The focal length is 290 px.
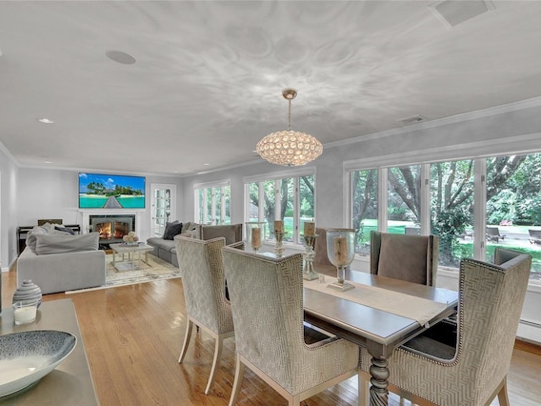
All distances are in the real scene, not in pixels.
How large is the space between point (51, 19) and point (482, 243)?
164 inches

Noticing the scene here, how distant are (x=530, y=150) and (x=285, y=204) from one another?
3931 mm

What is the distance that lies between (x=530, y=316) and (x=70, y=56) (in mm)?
4589

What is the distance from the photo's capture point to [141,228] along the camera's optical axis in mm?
9075

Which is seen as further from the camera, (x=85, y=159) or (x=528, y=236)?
(x=85, y=159)

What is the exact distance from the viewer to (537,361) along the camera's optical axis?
2.43m

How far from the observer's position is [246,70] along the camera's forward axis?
86.2 inches

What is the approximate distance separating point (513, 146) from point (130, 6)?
11.6 feet

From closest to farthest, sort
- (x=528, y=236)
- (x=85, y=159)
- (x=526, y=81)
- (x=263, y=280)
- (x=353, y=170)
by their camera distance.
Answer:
(x=263, y=280) → (x=526, y=81) → (x=528, y=236) → (x=353, y=170) → (x=85, y=159)

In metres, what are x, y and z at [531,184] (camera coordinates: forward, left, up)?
(2.85, -2.67, 0.19)

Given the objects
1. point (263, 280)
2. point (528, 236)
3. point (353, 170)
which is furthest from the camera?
point (353, 170)

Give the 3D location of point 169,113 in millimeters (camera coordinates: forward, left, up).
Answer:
(3273, 1139, 1005)

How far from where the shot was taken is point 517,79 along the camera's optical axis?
230cm

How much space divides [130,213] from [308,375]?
8.65 metres

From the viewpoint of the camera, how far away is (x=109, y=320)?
133 inches

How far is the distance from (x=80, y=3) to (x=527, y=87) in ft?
11.0

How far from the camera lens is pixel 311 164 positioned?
508cm

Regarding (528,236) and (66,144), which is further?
(66,144)

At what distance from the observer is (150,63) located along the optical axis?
2.12 metres

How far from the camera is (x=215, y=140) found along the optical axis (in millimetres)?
4525

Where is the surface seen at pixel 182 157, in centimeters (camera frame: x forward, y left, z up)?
(615, 186, 96)

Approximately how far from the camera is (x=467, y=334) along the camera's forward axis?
1248mm

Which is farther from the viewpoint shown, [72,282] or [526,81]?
[72,282]
